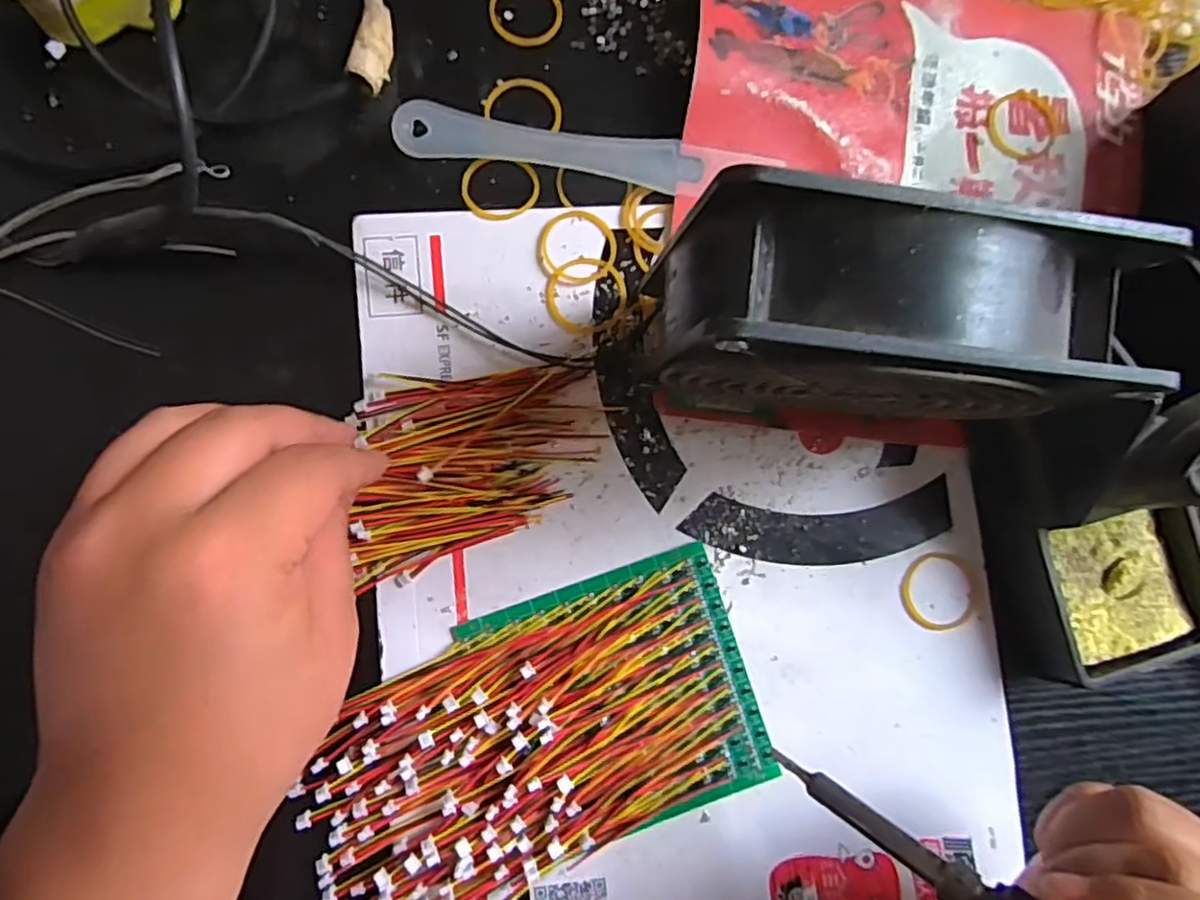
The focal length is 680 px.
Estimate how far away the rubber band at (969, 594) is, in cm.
27.6
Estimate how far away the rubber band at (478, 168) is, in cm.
27.0
